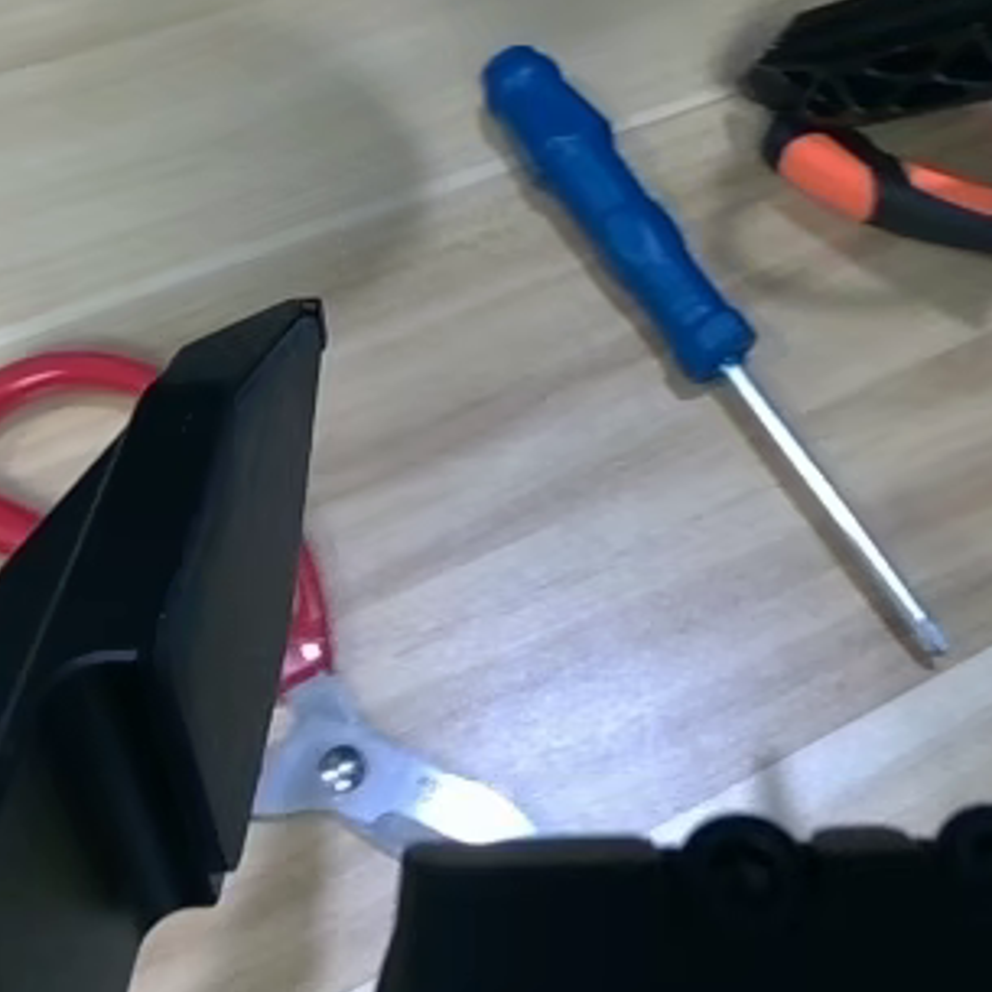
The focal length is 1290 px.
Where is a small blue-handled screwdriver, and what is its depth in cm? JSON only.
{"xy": [561, 134], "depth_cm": 27.6}
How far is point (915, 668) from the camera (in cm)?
24.3
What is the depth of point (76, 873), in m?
0.079
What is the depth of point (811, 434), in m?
0.266
